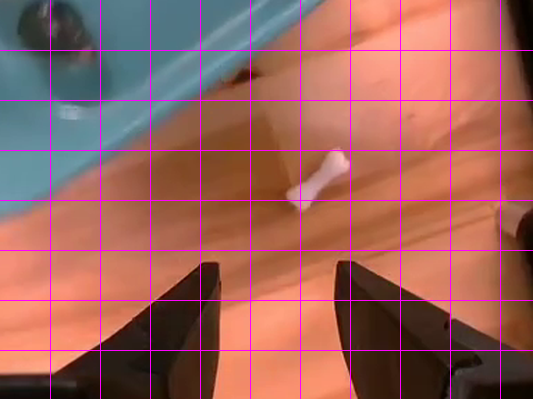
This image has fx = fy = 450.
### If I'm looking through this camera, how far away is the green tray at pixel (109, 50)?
153 mm

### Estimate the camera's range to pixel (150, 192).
166 mm

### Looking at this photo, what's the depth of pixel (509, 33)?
156 mm

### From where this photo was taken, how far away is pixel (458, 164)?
166 mm

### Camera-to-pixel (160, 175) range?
165 mm

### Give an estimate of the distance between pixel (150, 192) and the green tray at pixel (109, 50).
52 mm

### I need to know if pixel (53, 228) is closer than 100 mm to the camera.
No

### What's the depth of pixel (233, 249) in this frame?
171 mm

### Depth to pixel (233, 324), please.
177 mm

